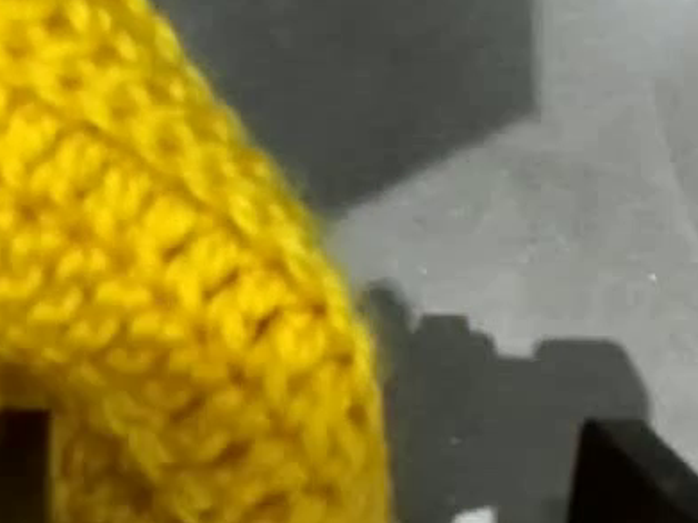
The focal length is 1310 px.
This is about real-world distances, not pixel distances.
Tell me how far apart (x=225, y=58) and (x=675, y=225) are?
0.082 m

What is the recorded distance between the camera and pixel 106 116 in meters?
0.148

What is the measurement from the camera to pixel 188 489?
0.152m

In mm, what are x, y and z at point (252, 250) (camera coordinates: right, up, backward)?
(-11, 1, -152)

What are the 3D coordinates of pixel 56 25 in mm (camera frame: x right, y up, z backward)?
(-33, 27, -149)

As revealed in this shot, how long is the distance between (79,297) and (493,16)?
0.379 ft

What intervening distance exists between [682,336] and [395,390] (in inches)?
1.93

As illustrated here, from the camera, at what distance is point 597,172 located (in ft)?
0.780

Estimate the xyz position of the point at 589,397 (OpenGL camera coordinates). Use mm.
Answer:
(40, -23, -234)

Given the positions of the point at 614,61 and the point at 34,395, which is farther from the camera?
the point at 614,61

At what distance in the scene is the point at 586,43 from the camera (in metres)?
0.239

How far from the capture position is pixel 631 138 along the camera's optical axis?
0.239 metres

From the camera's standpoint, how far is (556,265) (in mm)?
235

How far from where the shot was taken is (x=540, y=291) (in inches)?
9.23

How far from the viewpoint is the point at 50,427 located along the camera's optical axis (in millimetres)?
150

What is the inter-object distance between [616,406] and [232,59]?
88 mm

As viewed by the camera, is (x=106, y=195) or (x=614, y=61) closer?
(x=106, y=195)

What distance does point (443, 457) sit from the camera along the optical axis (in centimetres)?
22.9

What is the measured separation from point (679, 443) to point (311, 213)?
0.240 ft

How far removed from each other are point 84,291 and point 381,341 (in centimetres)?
9.1
